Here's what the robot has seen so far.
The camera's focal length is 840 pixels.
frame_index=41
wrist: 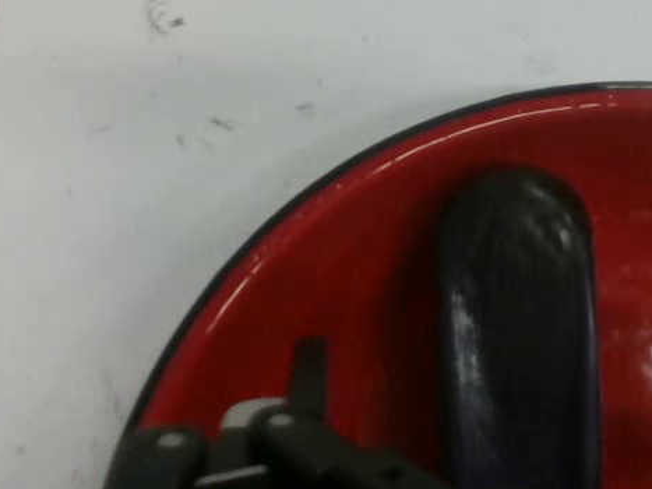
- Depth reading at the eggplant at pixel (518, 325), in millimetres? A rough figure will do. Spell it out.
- One hundred ninety-three millimetres
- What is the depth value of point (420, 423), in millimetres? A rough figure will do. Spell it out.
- Two hundred twenty-one millimetres
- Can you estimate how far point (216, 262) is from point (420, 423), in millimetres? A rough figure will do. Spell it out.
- Seventy-three millimetres
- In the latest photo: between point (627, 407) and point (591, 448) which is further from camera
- Point (627, 407)
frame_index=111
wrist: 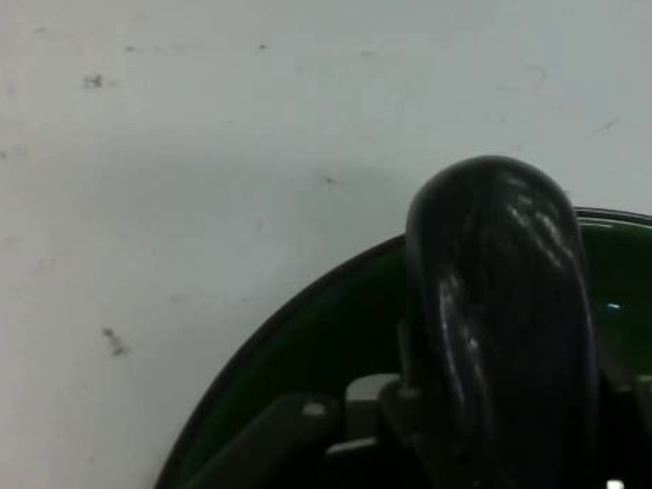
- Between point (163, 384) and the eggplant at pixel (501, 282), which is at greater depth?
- Point (163, 384)
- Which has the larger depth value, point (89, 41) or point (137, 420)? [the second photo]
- Point (89, 41)
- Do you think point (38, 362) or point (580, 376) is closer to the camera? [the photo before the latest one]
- Point (580, 376)
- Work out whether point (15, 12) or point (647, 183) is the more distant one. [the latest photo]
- Point (15, 12)
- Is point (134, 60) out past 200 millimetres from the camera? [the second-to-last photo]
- Yep
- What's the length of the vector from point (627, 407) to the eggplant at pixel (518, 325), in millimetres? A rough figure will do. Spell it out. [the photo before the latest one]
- Forty-seven millimetres
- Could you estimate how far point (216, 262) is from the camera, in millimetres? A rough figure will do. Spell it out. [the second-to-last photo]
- Two hundred forty-four millimetres
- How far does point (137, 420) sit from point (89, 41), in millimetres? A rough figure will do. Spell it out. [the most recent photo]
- One hundred forty-four millimetres
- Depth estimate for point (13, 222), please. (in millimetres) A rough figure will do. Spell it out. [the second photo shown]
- Two hundred seventy-six millimetres
